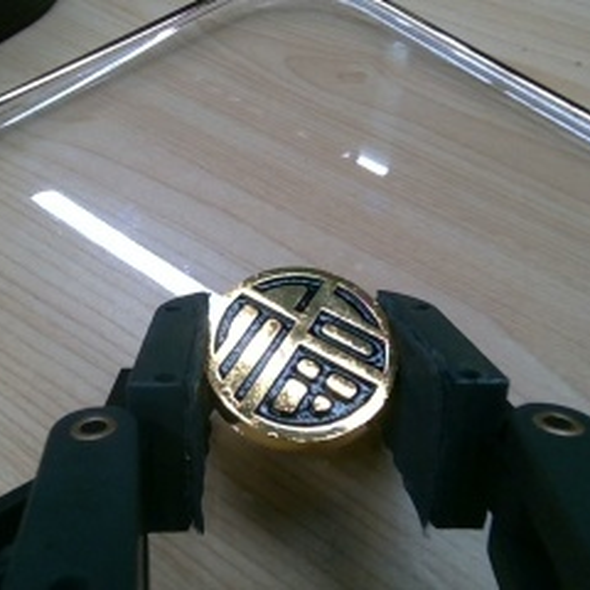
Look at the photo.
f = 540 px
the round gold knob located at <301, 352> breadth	28 mm
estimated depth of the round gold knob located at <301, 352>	79 mm
